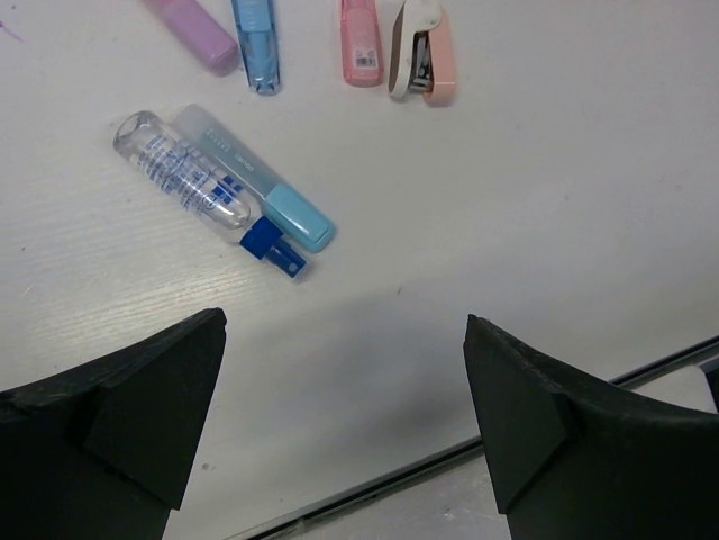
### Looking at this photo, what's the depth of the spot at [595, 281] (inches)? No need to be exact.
approx. 13 in

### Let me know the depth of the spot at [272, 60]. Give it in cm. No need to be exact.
approx. 28 cm

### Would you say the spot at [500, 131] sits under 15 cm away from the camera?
no

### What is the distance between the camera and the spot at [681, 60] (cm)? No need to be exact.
approx. 35 cm

